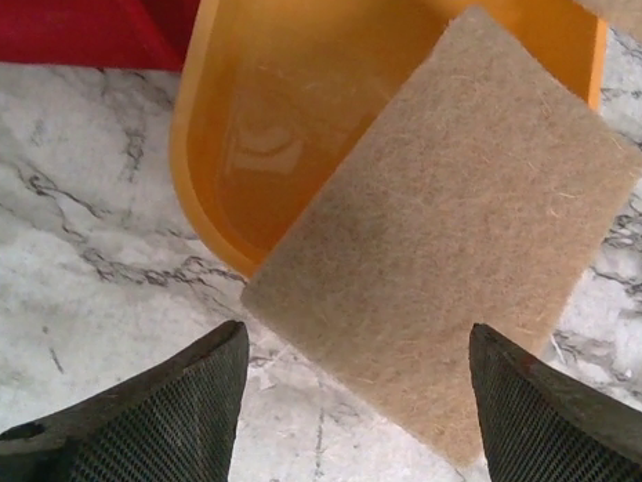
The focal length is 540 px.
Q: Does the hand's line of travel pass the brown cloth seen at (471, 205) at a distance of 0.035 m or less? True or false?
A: false
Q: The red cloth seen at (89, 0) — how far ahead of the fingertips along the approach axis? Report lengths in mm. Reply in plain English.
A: Along the gripper's pointing direction, the red cloth seen at (89, 0) lies ahead of the fingertips by 114 mm.
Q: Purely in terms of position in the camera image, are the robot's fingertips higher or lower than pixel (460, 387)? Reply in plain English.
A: The robot's fingertips are higher in the camera image.
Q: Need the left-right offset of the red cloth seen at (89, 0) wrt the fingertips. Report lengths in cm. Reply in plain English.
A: I need to move sideways to line up with the red cloth seen at (89, 0), and the move is 9.2 cm to the left.
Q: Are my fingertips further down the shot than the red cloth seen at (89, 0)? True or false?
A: True.
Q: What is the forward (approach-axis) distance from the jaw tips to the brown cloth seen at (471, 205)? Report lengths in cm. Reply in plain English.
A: In the pointing direction, the distance still to close between the jaws and the brown cloth seen at (471, 205) is 6.1 cm.
